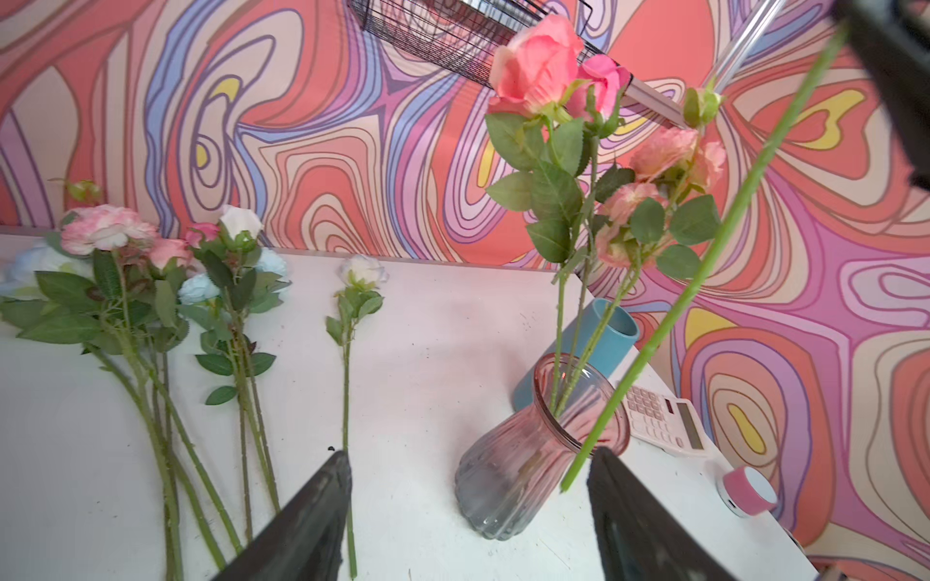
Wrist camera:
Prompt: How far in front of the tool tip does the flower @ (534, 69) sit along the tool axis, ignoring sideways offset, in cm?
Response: The flower @ (534, 69): 22.4 cm.

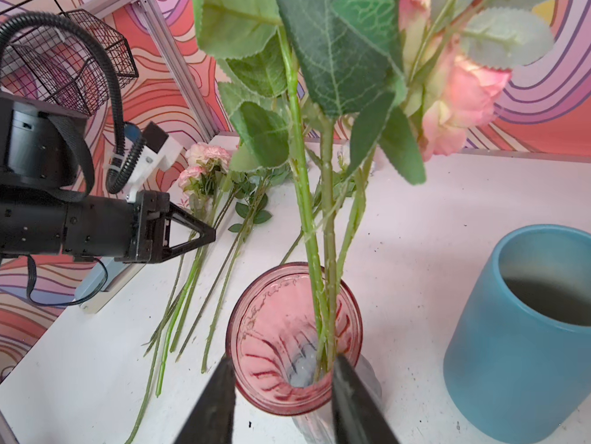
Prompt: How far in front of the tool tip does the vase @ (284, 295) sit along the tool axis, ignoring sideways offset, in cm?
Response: The vase @ (284, 295): 13.3 cm.

